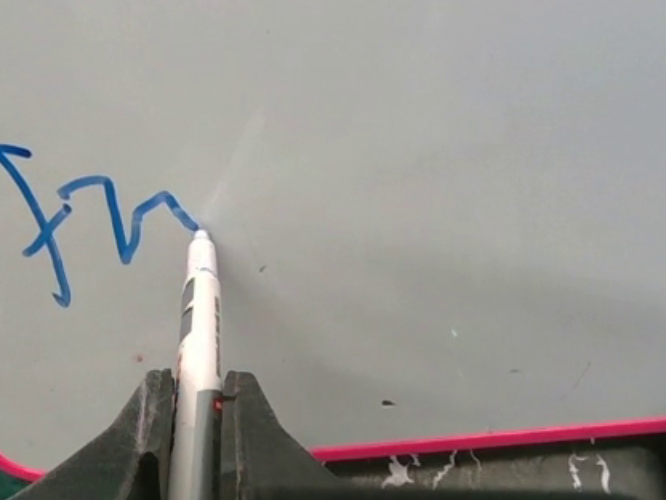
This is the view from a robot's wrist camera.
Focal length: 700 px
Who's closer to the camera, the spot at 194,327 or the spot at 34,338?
Of the two, the spot at 194,327 and the spot at 34,338, the one nearest the camera is the spot at 194,327.
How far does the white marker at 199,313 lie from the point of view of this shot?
The camera's distance to the white marker at 199,313 comes out to 6.3 inches.
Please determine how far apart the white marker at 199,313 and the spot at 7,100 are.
Measured in 3D, the distance from the white marker at 199,313 to the spot at 7,100 is 3.3 inches.
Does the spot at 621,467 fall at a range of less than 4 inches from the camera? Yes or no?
no
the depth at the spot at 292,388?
The spot at 292,388 has a depth from the camera of 9.4 inches.
